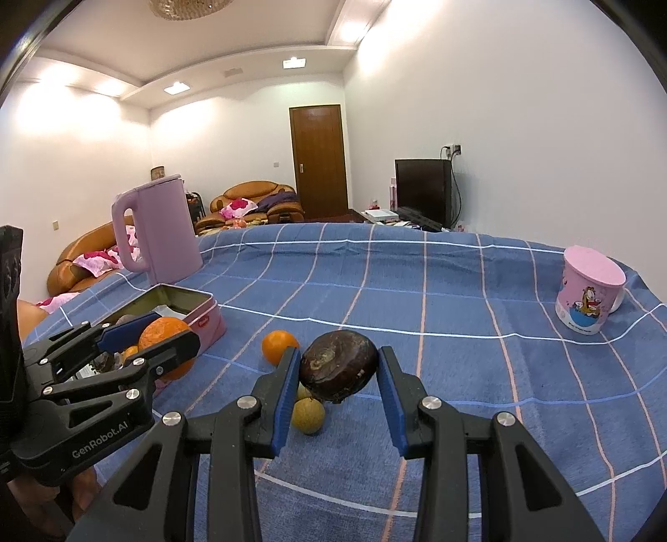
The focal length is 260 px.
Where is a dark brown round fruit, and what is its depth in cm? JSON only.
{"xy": [339, 364], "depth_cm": 10.7}
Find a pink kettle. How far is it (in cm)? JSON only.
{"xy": [165, 234], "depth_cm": 42.3}
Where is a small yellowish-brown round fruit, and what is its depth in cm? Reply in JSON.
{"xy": [309, 411], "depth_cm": 16.3}
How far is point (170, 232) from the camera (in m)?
0.431
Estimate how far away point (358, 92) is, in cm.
291.5
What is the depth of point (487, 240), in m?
0.347
